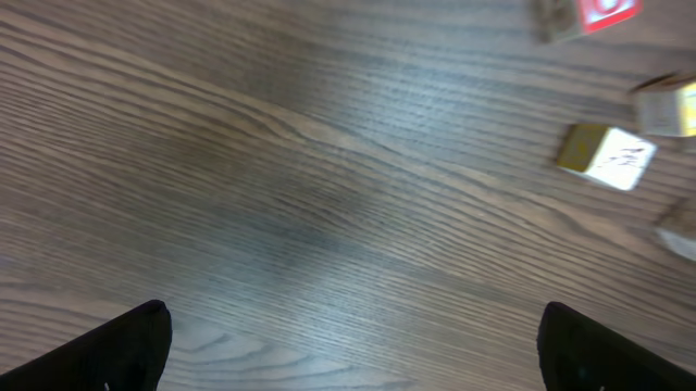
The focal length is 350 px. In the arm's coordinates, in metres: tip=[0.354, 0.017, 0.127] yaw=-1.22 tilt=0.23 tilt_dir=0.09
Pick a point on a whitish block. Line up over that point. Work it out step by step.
Whitish block: at (607, 155)
Where the gripper would land: (334, 199)
Error right in the image: about 0.156 m
Error up in the image: about 0.033 m
Image right, in the arm's axes = (cos(yaw), sin(yaw)) = (cos(-1.22), sin(-1.22)) = (0.344, -0.939)
Image up, in the arm's axes = (-sin(yaw), cos(yaw)) = (0.939, 0.344)
Move = error right * image right + error up * image up = 0.156 * (0.344, -0.939) + 0.033 * (0.939, 0.344) = (0.085, -0.135) m
New position = tip + move = (0.354, 0.017) + (0.085, -0.135) = (0.439, -0.118) m
Length of the move = sqrt(0.085^2 + (-0.135)^2) = 0.160 m
Lined up to begin with (within 0.02 m)? 0.160 >= 0.02, so no
